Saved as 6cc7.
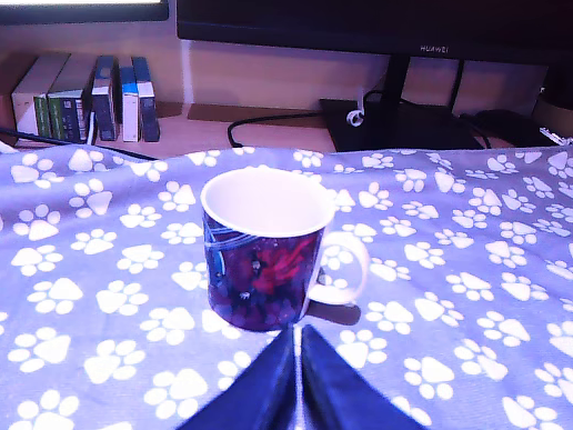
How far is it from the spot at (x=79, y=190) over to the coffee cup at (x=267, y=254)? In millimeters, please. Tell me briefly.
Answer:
Around 194 mm.
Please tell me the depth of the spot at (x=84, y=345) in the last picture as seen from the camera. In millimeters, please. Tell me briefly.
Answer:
Roughly 291 mm.
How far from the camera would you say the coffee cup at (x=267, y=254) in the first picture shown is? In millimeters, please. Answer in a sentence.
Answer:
It's 278 mm away.
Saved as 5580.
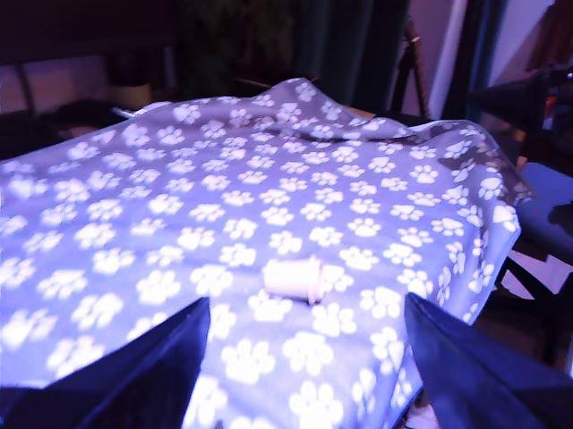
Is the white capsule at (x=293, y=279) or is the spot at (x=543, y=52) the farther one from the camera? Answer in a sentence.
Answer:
The spot at (x=543, y=52) is further.
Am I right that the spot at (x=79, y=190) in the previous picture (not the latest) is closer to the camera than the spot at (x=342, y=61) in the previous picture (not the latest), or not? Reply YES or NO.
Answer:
YES.
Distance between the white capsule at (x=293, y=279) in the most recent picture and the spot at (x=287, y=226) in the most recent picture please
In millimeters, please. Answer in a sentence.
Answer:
That's roughly 98 mm.
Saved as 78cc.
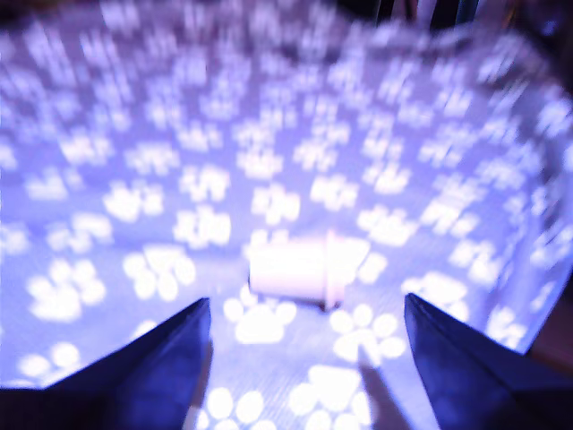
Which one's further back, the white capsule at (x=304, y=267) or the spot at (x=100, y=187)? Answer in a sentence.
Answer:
The spot at (x=100, y=187) is deeper.
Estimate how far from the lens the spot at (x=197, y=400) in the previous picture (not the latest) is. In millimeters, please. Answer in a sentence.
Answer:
That's 241 mm.
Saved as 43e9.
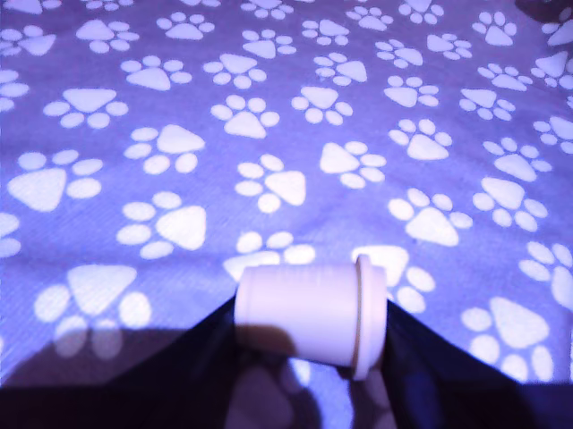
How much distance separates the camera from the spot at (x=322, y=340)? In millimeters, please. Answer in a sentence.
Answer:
It's about 109 mm away.
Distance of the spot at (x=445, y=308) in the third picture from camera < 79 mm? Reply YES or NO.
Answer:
NO.
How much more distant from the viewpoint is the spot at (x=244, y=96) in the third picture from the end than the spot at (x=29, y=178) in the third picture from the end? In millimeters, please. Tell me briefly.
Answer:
293 mm behind.
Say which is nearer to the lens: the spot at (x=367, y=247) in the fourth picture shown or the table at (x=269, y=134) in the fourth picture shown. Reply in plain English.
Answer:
The spot at (x=367, y=247) in the fourth picture shown, by the look of it.
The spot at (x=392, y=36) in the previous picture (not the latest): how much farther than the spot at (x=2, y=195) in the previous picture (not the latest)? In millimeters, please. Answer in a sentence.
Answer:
Depth difference is 169 mm.
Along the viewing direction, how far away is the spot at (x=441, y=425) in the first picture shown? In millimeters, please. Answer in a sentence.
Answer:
It's roughly 272 mm from the lens.
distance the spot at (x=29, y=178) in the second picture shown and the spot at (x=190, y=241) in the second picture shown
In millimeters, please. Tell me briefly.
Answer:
About 194 mm apart.
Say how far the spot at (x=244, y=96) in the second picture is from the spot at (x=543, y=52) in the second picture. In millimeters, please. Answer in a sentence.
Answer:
I get 1329 mm.
